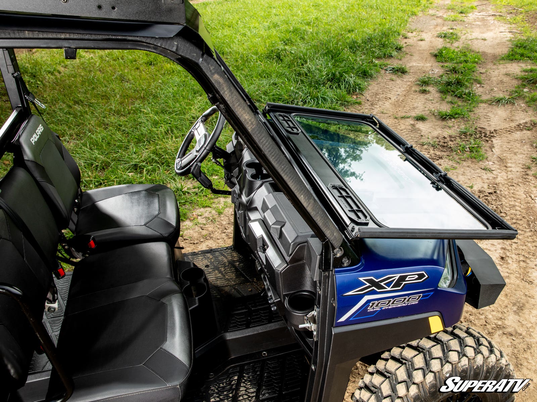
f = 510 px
[INFO] the flip down glass windshield @ x=378, y=178 observed depth (cm): 192
[INFO] camera-to-seat cushion @ x=129, y=214 distance (cm): 262
[INFO] the spot at pixel x=371, y=316 camera distance (cm): 178
[INFO] the windshield glass panel @ x=385, y=177 depth value (cm): 194
[INFO] closest to lens, the spot at pixel x=410, y=188 or the spot at pixel x=227, y=281: spot at pixel x=410, y=188
